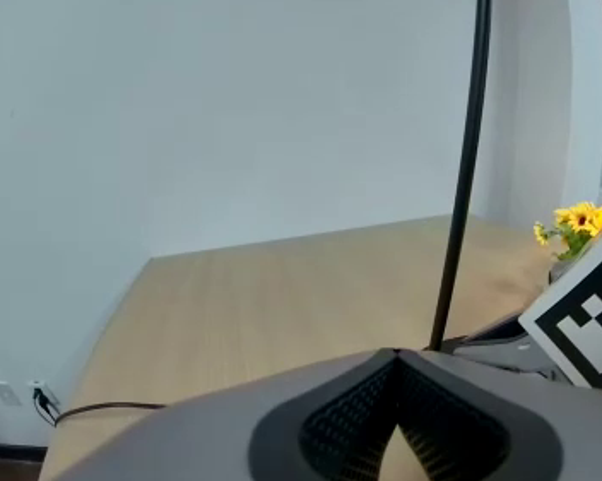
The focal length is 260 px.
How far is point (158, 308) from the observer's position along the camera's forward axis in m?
0.44

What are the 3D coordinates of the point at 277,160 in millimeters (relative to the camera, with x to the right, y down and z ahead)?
(-60, -191, 623)

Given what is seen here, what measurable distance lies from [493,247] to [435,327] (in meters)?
0.43

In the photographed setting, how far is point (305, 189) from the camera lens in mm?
657

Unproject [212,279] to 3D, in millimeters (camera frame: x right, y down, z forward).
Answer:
(-172, 76, 523)

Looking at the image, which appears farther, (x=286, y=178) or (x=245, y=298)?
(x=286, y=178)

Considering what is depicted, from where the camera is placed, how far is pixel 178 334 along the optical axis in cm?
37.4

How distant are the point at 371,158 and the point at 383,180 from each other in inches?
2.90

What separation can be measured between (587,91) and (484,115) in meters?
0.46

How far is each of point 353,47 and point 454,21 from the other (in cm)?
37.9

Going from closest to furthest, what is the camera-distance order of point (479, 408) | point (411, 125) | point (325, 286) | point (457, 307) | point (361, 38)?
point (479, 408), point (457, 307), point (325, 286), point (361, 38), point (411, 125)

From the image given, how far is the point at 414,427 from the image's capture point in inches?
3.33

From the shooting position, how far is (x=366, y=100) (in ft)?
1.97

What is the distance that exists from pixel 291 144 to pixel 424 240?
15.76 inches

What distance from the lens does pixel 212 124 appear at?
570 mm

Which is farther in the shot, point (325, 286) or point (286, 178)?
point (286, 178)

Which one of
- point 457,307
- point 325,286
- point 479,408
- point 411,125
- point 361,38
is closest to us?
point 479,408

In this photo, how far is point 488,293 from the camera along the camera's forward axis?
328 millimetres

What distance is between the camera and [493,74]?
0.62 meters

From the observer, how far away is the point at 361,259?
0.53m

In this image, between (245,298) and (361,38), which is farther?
(361,38)

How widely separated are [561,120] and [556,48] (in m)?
0.28

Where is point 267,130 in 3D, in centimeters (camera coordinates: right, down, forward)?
(-8.7, -25.2, 59.6)
